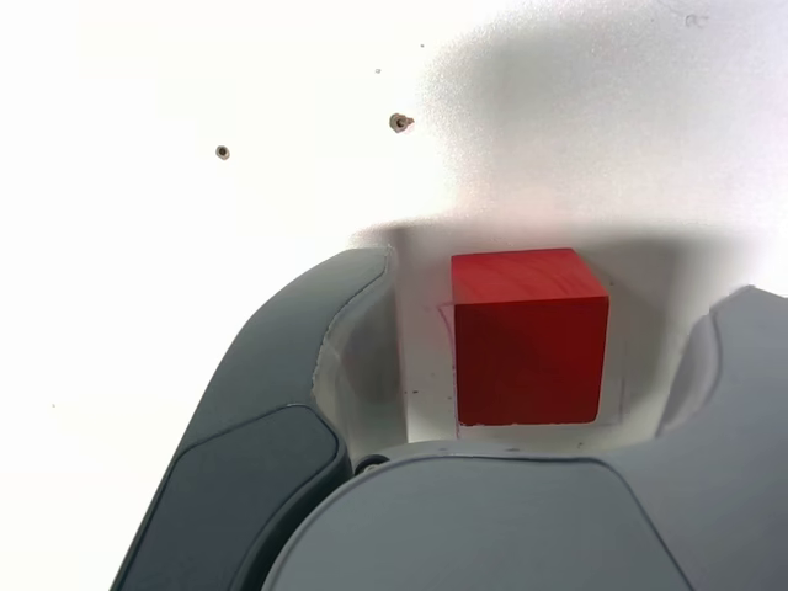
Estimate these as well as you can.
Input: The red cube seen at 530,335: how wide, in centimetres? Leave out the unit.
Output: 4.1
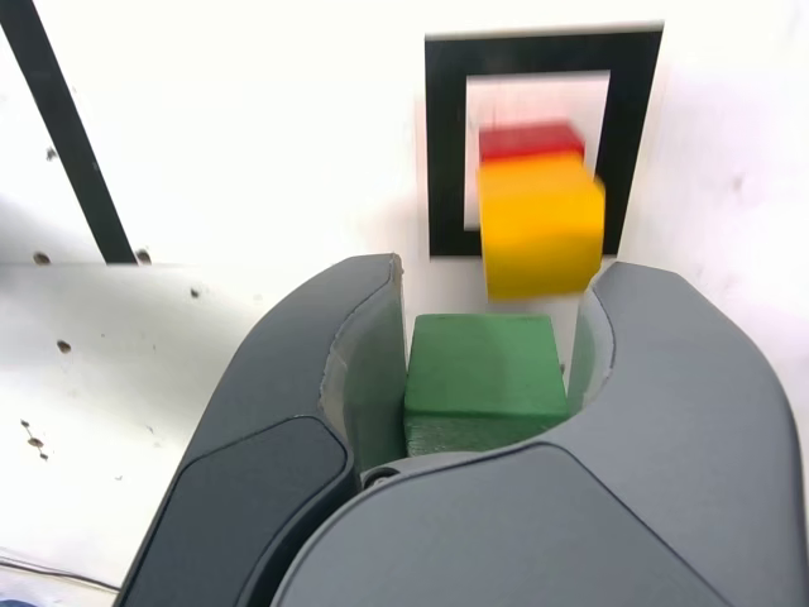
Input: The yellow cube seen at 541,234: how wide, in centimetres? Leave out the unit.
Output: 3.9
